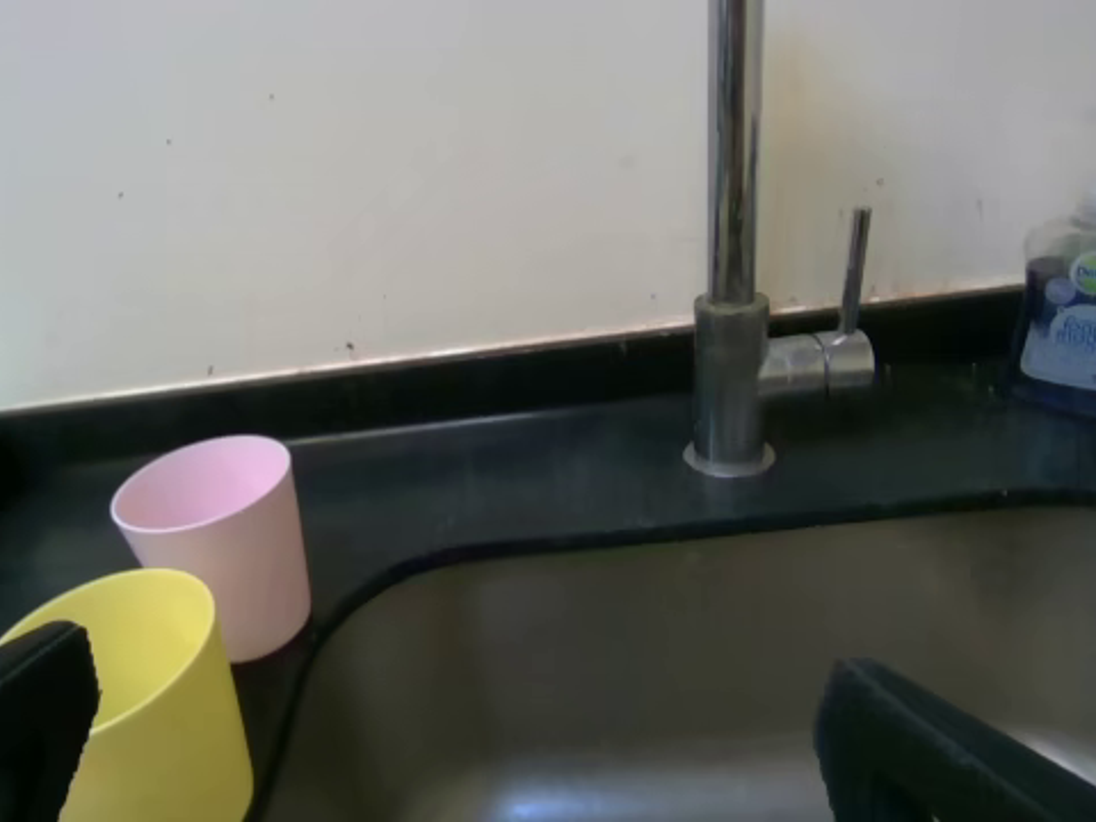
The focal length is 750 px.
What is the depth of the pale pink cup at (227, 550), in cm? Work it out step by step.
Actual size ≈ 6.8 cm
Opposite edges: (142, 564), (302, 539)
Size in pixels = √((302 − 142)² + (564 − 539)²) = 162 px
Depth = focal length × actual size / size in pixels = 750 × 6.8 / 162 = 31.5 cm
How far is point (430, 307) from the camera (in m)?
0.492
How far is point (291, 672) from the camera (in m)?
0.328
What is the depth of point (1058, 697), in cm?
33.7
